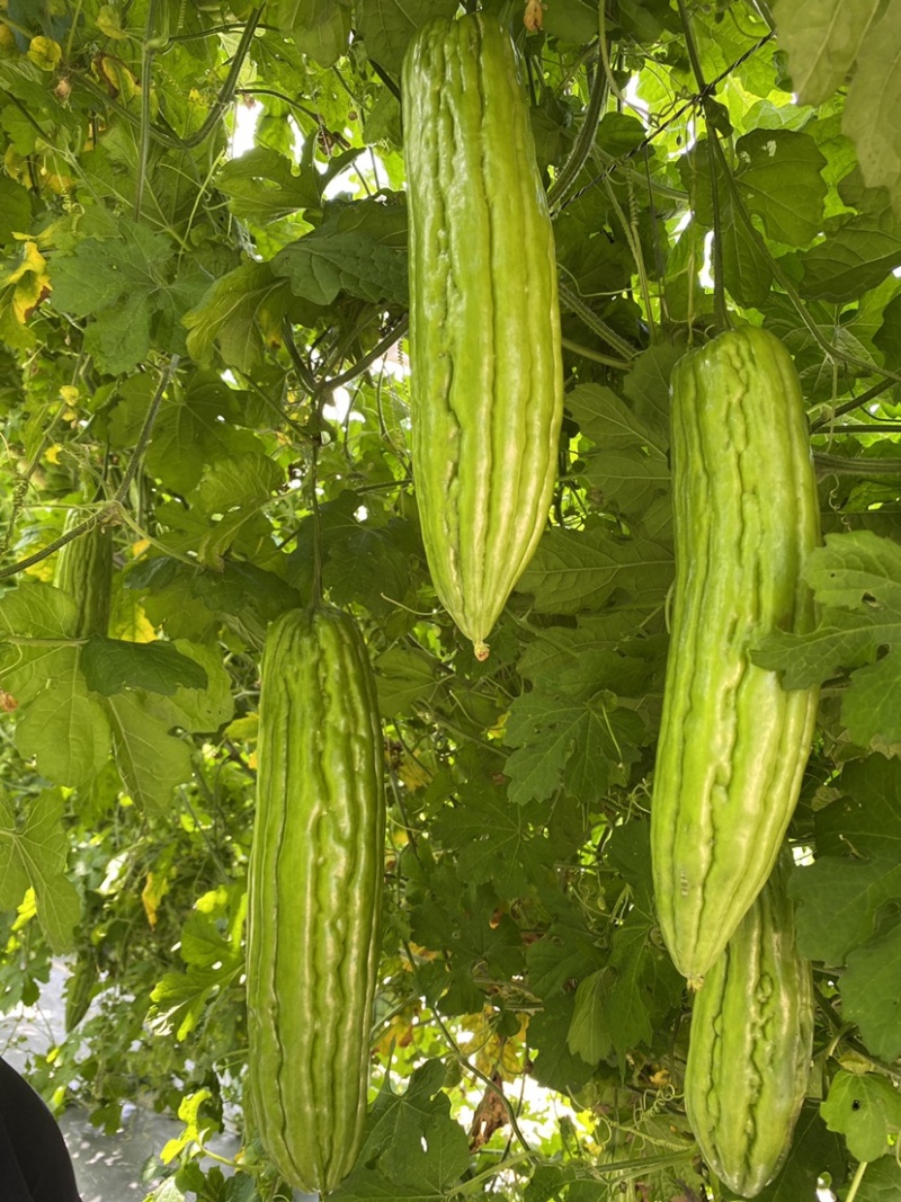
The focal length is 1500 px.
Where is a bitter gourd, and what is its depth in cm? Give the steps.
Position in the image: (719, 634)
Opposite edges: (699, 976), (748, 327)
Span in pixels = √((748 − 699)² + (976 − 327)²) = 651 px
Real span ≈ 29.0 cm
Distance = focal length × real span ÷ span in pixels = 1500 × 29.0 ÷ 651 = 66.8 cm
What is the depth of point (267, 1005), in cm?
80.5
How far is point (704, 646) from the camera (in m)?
0.673
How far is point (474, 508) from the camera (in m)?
0.667
